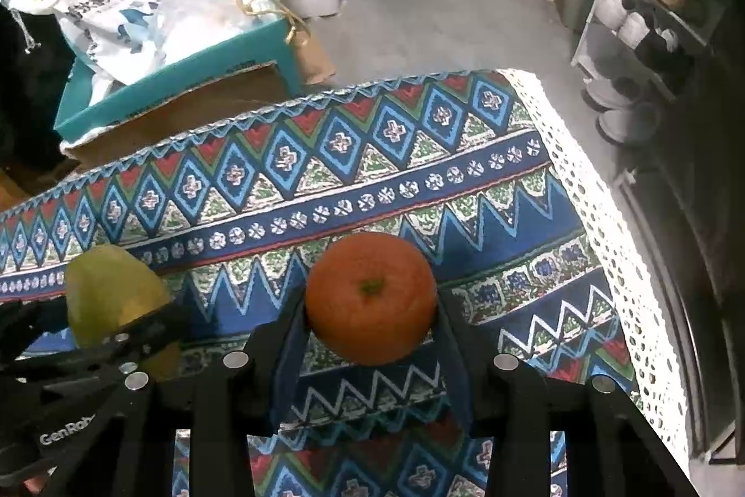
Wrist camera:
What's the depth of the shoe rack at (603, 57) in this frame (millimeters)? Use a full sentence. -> Relative to the camera, the shoe rack at (603, 57) sits at a depth of 757 mm.
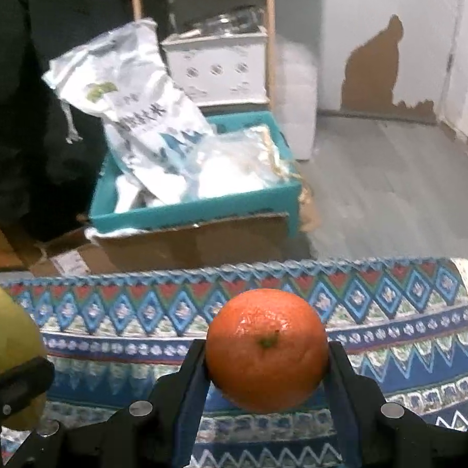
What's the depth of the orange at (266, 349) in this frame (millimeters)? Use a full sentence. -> Relative to the camera, the orange at (266, 349) sits at a depth of 97 mm.
